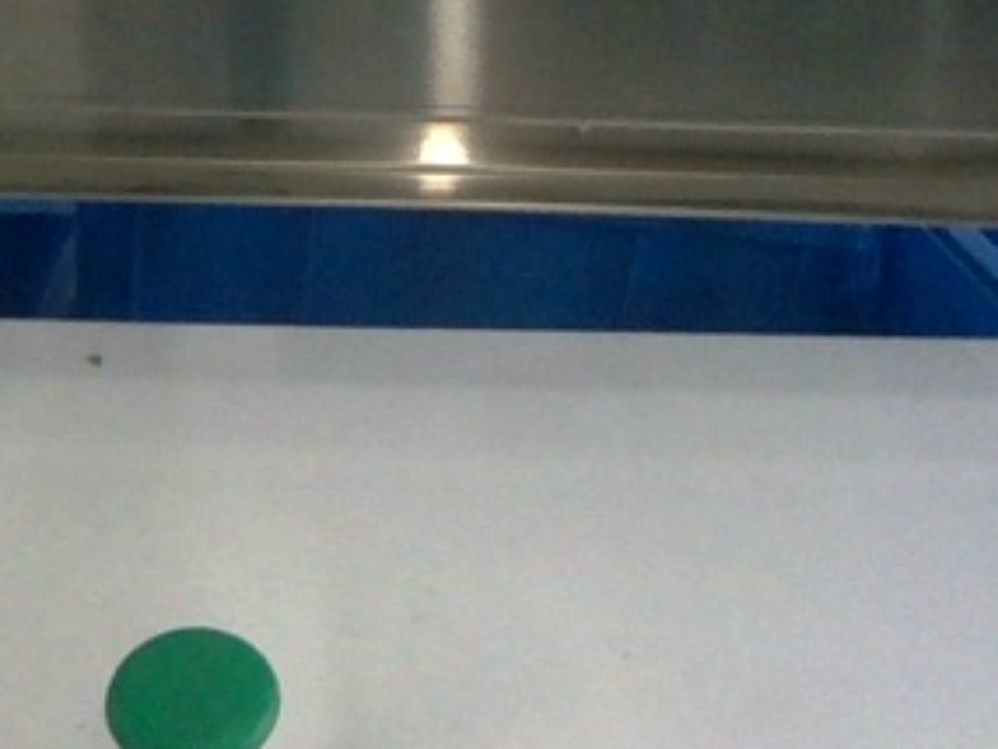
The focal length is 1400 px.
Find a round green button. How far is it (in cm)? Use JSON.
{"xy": [194, 705], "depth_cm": 29.8}
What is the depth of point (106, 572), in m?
0.43
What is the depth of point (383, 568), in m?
0.44
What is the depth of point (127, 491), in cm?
46.7
